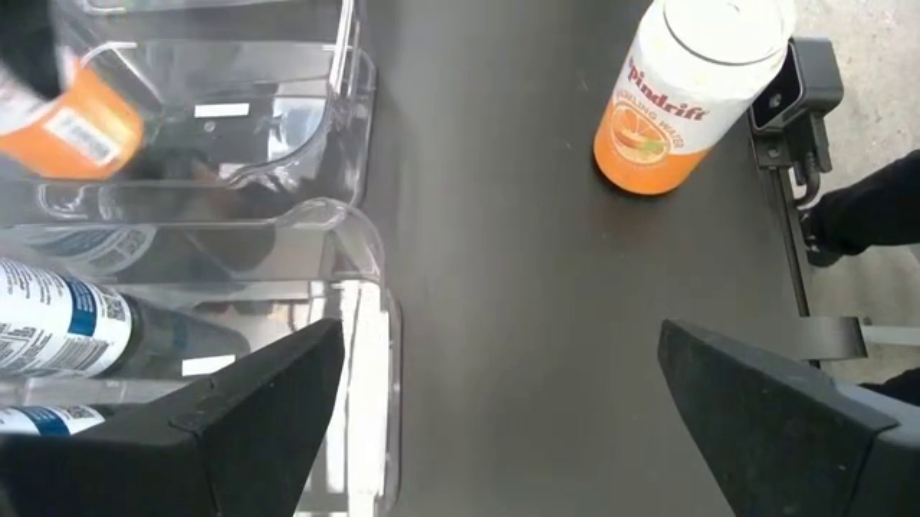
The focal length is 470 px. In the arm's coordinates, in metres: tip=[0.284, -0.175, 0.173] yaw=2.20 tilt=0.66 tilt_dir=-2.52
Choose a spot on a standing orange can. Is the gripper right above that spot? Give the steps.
Standing orange can: at (680, 101)
Where the gripper would land: (480, 385)
Offset right in the image ≈ 0.091 m
Offset up in the image ≈ 0.123 m
Image right, in the arm's axes = (cos(yaw), sin(yaw)) = (cos(2.20), sin(2.20)) = (-0.589, 0.808)
Image up, in the arm's axes = (-sin(yaw), cos(yaw)) = (-0.808, -0.589)
Move = offset right × image right + offset up × image up = 0.091 × (-0.589, 0.808) + 0.123 × (-0.808, -0.589) = (-0.153, 0.001) m
Target = tip + move = (0.284, -0.175) + (-0.153, 0.001) = (0.131, -0.174) m
Distance to move = √((-0.153)² + 0.001²) = 0.153 m
Lined up (within 0.02 m)? 0.153 ≥ 0.02, so no
